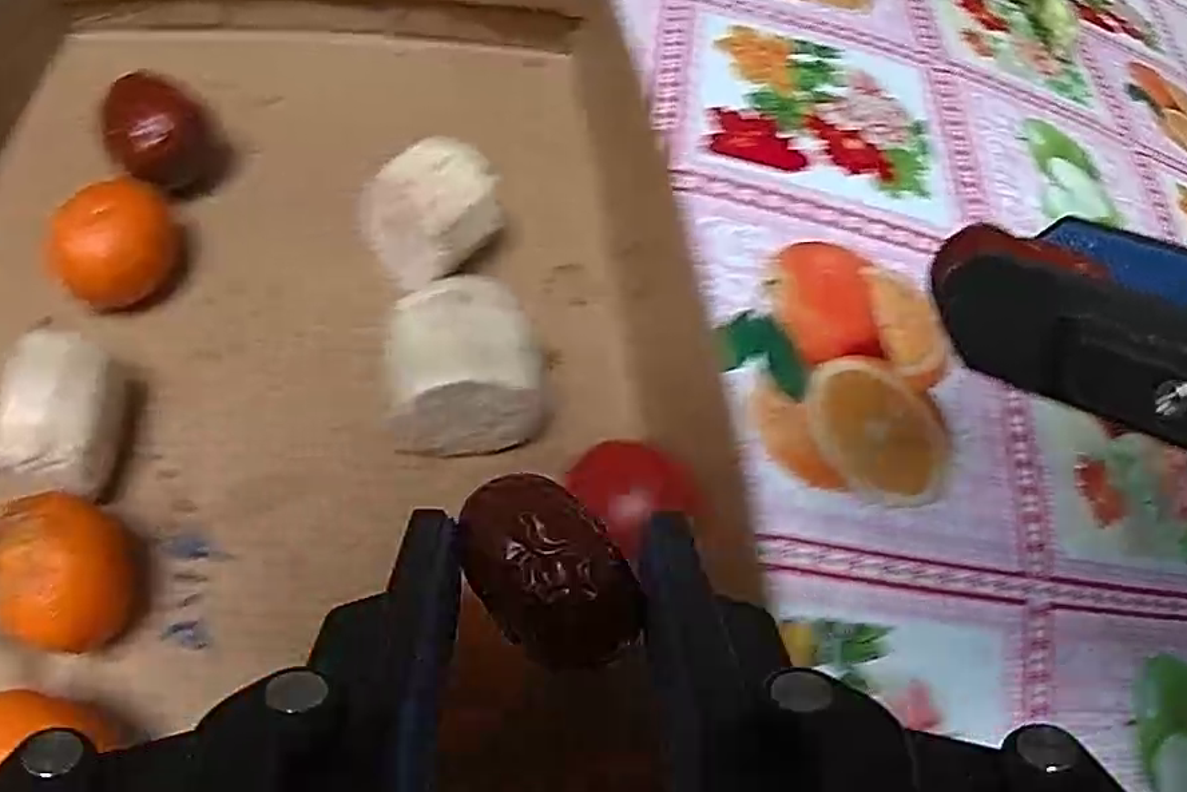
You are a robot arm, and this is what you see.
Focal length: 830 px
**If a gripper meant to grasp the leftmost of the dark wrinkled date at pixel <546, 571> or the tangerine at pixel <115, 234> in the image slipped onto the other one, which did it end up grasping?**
The dark wrinkled date

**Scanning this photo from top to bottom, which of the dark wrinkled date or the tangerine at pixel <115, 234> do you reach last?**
The dark wrinkled date

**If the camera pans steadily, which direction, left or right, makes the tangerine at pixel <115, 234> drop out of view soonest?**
Right

